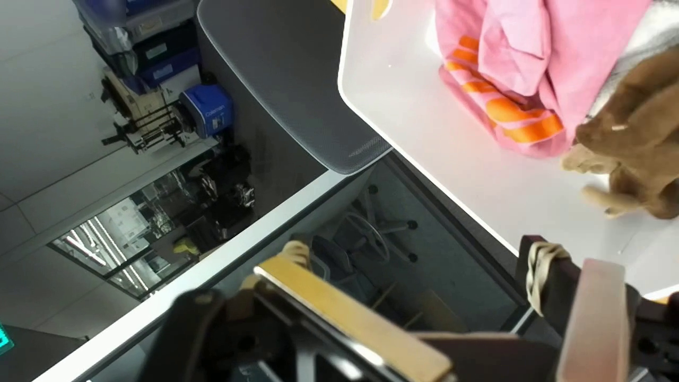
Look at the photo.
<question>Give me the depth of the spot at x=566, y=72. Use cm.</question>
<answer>I'd estimate 38.0cm.</answer>
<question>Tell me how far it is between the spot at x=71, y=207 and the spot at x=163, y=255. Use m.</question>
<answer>Best guess: 1.206m.</answer>
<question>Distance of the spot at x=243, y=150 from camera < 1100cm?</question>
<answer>Yes.</answer>
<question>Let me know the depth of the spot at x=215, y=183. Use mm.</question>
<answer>Close to 5184mm.</answer>
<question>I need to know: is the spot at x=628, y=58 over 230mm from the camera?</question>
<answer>Yes.</answer>
